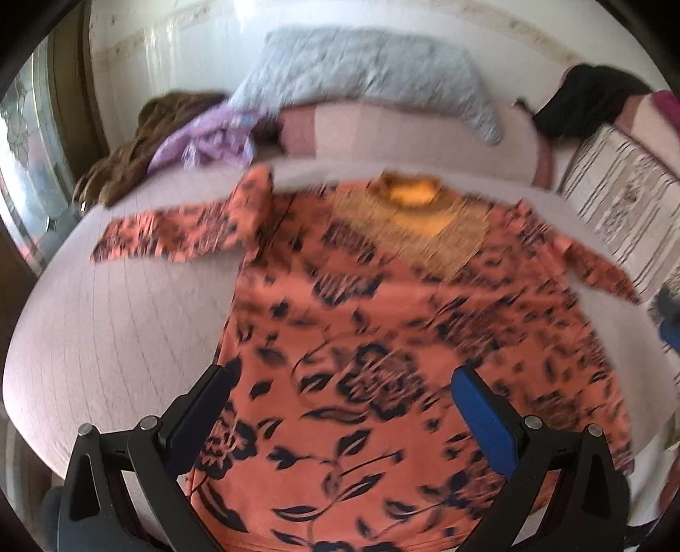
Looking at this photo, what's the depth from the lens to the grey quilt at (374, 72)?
402 mm
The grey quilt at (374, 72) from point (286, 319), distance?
518 mm
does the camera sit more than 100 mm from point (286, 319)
yes
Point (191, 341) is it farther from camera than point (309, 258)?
no
